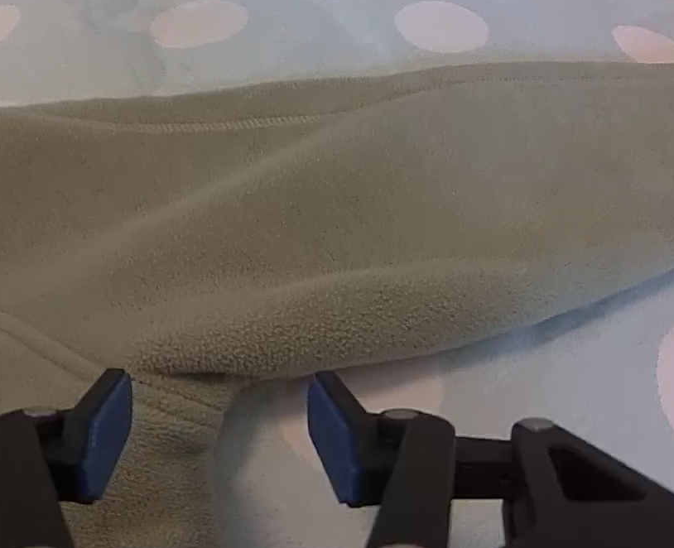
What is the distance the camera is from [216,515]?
20.8 cm

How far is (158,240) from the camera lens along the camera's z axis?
254 millimetres

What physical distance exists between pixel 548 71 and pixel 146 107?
0.789ft

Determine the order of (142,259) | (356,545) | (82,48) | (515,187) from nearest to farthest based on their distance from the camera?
(356,545) < (142,259) < (515,187) < (82,48)

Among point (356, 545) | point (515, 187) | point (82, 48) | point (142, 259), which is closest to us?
point (356, 545)

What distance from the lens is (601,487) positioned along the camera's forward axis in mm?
80

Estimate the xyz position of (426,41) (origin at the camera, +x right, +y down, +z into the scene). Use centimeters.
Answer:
(6.5, -15.6, 40.1)

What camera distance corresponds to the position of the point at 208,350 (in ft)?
0.680

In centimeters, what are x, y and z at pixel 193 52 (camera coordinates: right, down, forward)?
(-9.1, -14.4, 37.9)

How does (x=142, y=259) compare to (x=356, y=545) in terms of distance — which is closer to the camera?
(x=356, y=545)

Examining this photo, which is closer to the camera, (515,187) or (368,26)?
(515,187)

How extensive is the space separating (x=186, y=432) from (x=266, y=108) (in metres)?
0.191

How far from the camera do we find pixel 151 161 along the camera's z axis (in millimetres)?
287

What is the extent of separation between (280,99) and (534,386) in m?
0.199

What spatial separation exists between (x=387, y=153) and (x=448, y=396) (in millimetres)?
119

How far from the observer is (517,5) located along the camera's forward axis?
0.447 metres

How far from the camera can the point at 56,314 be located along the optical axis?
220 mm

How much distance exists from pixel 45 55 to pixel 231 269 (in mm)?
250

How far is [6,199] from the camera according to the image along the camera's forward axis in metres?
0.254

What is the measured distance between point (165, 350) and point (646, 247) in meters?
0.223

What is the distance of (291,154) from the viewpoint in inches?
11.56

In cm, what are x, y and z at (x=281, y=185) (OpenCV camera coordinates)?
(-2.5, -4.0, 27.9)

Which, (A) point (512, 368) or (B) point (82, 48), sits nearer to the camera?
(A) point (512, 368)
